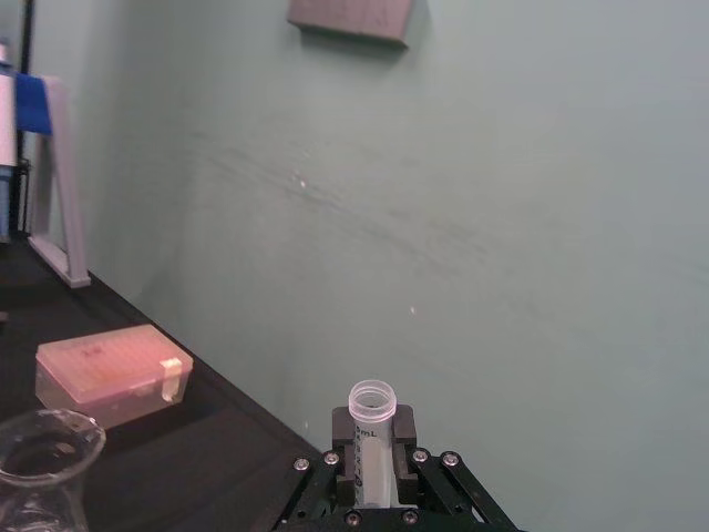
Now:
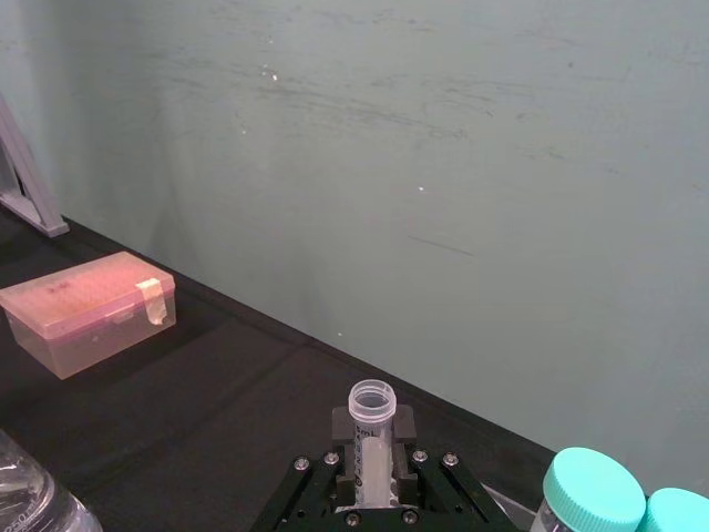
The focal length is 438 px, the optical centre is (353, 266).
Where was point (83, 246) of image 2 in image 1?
[105, 307]
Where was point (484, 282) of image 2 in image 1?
[454, 404]
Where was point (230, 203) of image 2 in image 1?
[232, 278]
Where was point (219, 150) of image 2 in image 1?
[235, 230]
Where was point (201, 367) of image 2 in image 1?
[200, 450]
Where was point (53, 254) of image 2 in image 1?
[77, 308]
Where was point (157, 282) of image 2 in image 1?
[179, 362]
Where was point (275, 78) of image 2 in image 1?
[303, 184]
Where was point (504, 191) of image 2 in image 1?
[485, 328]
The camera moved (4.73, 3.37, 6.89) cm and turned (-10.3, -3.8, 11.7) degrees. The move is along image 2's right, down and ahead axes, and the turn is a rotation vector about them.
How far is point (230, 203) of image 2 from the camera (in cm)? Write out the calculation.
In image 1: (232, 278)
Lens distortion: small
With the camera's turn undone = (232, 278) rotated by (10.3, 3.8, -11.7) degrees = (259, 221)
Shift in x = 259 - 230 = 29 px
Pixels from centre = 259 - 353 = -94 px
Depth = (focal length * move right - pixels from centre * move ahead) / shift = (438 * 4.73 - (-94) * 6.89) / 29 = (2071.74 - (-647.66)) / 29 = 2719.4 / 29 = 93.8 cm
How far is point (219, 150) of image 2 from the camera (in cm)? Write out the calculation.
In image 1: (235, 230)
Lens distortion: small
With the camera's turn undone = (235, 230) rotated by (10.3, 3.8, -11.7) degrees = (250, 173)
Shift in x = 250 - 219 = 31 px
Pixels from centre = 250 - 353 = -103 px
Depth = (focal length * move right - pixels from centre * move ahead) / shift = (438 * 4.73 - (-103) * 6.89) / 31 = (2071.74 - (-709.67)) / 31 = 2781.41 / 31 = 89.7 cm
